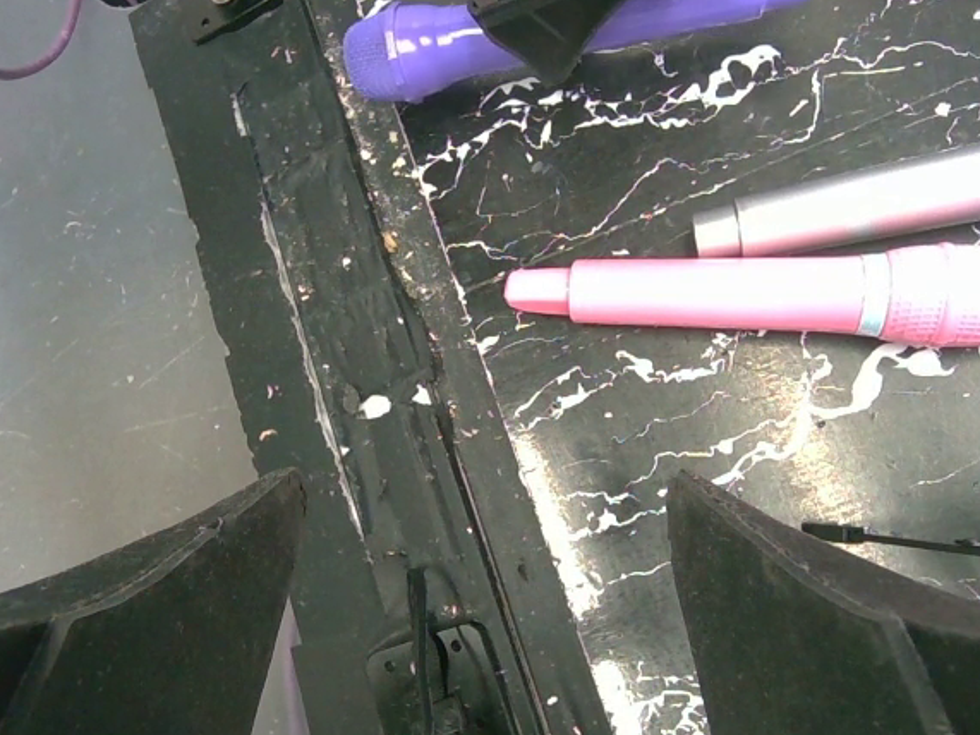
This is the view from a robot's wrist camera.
the smooth violet microphone at (405, 54) lateral offset from jaws	left by 4.2 centimeters
lens-to-smooth violet microphone at (405, 54) distance	34.6 centimeters
